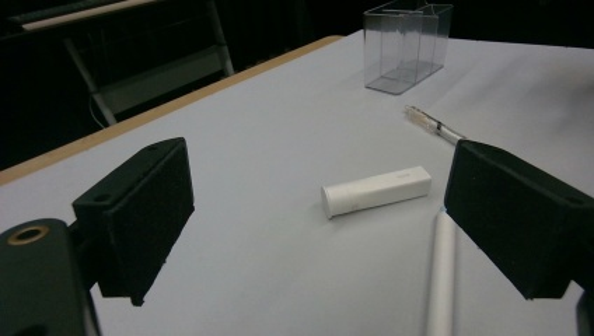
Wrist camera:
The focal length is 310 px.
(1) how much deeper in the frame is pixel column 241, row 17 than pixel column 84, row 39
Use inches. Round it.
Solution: 35 inches.
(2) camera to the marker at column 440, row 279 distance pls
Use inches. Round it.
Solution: 7 inches.
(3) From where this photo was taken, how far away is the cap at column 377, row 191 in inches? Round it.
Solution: 10 inches.
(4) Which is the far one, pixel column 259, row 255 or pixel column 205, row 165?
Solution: Pixel column 205, row 165.
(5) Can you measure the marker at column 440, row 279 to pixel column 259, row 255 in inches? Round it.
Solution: 5 inches.
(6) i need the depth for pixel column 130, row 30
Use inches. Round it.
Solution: 62 inches.
